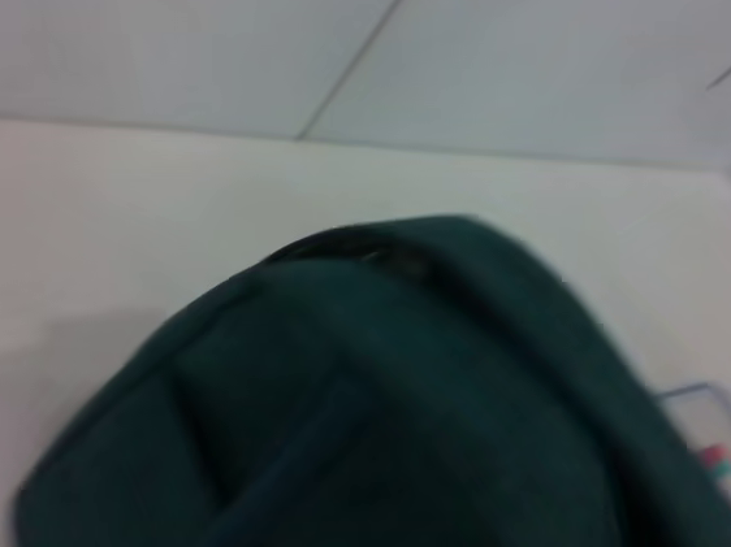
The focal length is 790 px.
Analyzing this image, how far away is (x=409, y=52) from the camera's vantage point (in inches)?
18.93

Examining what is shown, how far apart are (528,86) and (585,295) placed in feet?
0.53

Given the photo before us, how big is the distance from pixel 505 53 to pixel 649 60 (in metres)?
0.15

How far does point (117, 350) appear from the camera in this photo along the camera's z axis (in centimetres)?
35.7

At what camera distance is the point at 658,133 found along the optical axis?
742 mm

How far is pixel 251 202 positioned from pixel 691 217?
1.686ft

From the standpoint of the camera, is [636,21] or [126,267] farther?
[636,21]

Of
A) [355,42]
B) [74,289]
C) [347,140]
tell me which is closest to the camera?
[74,289]

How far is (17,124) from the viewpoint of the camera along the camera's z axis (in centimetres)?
39.8

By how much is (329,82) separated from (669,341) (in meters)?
0.35

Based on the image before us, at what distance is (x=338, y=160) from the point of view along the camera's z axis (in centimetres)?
53.2

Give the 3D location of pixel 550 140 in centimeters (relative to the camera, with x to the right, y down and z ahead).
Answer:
(15.5, -11.1, 66.7)

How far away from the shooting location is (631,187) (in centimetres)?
76.2

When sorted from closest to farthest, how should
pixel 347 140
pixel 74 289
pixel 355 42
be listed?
pixel 74 289
pixel 355 42
pixel 347 140

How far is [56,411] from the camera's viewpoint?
12.79 inches

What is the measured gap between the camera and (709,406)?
2.010 ft

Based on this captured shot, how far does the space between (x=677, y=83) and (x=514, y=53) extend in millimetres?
210

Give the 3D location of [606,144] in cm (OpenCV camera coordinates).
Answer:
(21.6, -11.6, 71.9)

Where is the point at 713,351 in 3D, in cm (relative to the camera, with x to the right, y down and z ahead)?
(28.5, 6.4, 66.3)

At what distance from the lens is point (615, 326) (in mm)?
605

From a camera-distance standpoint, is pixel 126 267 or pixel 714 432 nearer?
pixel 126 267

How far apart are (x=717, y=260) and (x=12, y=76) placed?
648mm

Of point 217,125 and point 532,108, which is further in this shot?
point 532,108
